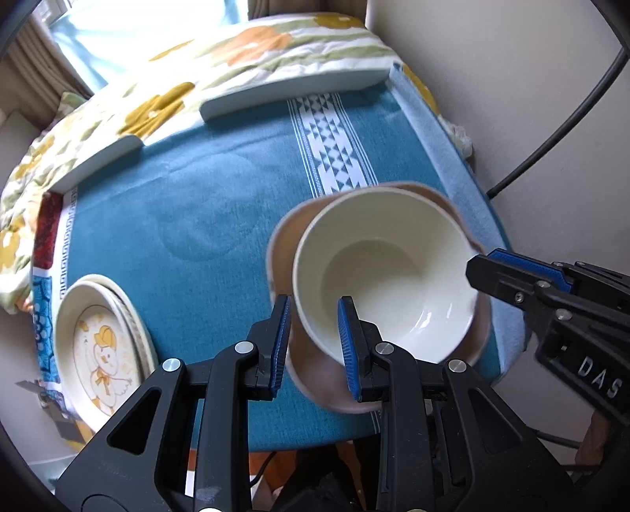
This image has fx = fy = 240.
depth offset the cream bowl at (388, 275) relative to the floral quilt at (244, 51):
-18 inches
